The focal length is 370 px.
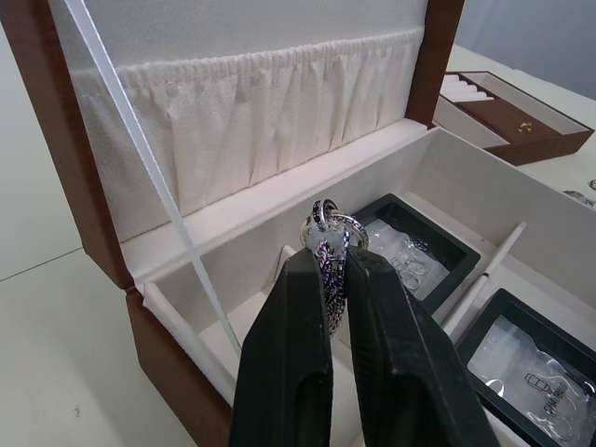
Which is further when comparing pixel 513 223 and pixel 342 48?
pixel 513 223

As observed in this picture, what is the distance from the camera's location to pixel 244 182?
165 mm

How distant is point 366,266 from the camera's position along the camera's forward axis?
84mm

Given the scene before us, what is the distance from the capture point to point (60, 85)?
8.5 cm

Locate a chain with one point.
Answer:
[328,245]

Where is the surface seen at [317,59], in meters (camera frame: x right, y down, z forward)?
(0.009, -0.075, 0.168)

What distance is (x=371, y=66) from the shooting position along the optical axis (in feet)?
0.662

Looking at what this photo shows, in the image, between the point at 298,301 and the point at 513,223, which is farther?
the point at 513,223

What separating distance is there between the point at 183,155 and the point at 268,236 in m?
0.049

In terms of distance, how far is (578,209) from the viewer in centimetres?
20.8

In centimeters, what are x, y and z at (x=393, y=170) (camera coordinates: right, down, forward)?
(6.0, -3.2, 22.9)

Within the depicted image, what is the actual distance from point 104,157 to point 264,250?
0.074 m

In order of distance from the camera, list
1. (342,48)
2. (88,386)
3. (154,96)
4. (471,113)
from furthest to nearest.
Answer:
(471,113)
(342,48)
(88,386)
(154,96)

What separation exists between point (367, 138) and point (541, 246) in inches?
5.03

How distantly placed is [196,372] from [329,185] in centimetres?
10.6

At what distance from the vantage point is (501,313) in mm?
192

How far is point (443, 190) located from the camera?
25.7 cm

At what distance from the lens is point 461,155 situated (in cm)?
24.4
